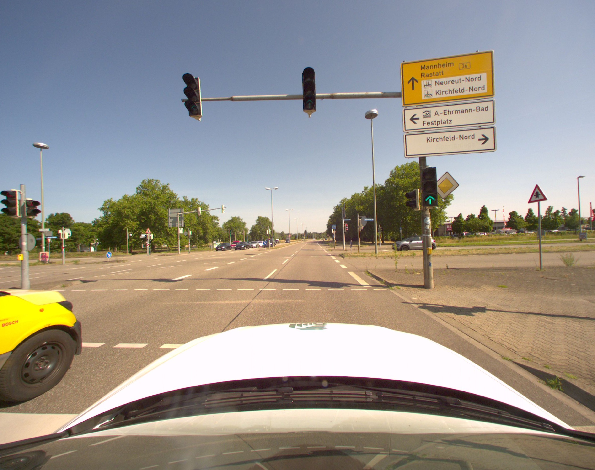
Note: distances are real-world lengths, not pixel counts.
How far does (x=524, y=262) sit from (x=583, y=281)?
607cm

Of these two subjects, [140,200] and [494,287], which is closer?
[494,287]

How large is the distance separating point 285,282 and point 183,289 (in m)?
3.36

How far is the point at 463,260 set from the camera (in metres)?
13.8

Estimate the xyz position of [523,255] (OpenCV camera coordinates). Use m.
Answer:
(15.69, 1.39, 15.53)

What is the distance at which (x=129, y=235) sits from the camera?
1837 inches

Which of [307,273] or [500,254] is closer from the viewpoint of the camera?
[307,273]

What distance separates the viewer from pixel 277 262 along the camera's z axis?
50.2 ft

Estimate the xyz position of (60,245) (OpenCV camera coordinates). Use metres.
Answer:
(-53.59, 2.36, 54.26)

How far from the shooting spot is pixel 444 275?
28.8 feet

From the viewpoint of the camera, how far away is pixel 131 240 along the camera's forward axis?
155 ft

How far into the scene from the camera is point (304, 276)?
9.66 meters

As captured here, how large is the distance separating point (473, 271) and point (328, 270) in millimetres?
6137

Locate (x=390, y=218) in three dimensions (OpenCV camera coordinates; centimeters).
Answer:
(1885, -330, 4625)

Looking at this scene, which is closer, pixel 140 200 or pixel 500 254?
pixel 500 254

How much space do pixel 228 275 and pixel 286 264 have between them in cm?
476

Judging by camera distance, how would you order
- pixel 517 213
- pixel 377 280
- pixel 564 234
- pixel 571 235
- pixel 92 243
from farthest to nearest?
pixel 517 213 → pixel 92 243 → pixel 564 234 → pixel 571 235 → pixel 377 280

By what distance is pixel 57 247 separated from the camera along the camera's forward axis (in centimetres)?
5460

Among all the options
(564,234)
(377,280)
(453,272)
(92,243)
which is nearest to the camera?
(377,280)

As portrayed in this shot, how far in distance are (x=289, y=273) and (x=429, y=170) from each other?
6794 mm

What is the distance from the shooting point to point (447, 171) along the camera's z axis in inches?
264

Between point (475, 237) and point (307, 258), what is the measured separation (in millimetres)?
41185

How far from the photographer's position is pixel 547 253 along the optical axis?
1633cm
